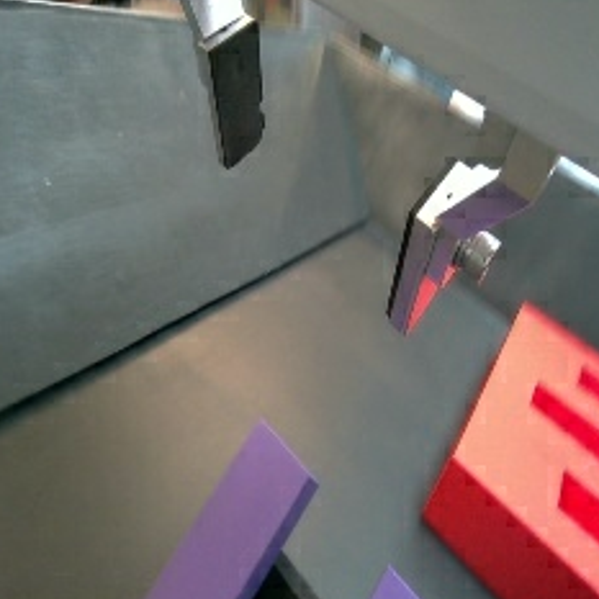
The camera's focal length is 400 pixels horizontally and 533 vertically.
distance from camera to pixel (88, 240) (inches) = 11.6
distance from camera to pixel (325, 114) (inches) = 21.4
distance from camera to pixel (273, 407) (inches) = 12.5
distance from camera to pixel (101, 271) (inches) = 11.8
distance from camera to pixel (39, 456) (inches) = 9.4
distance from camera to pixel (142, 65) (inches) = 13.9
